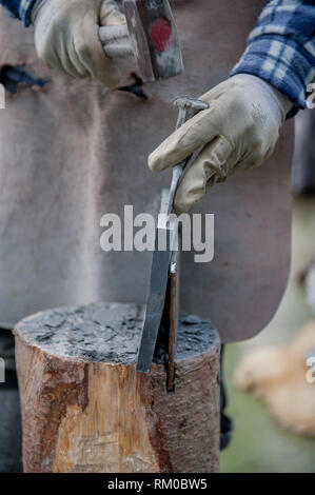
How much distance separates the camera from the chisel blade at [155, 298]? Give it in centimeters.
96.8 cm
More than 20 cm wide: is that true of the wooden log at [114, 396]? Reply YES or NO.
YES
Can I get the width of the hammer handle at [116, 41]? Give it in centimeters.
3.6 cm
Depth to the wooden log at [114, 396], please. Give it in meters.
1.036 m
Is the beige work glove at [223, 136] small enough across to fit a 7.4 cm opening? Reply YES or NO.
NO
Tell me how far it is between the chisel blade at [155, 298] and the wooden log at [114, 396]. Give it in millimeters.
147 mm
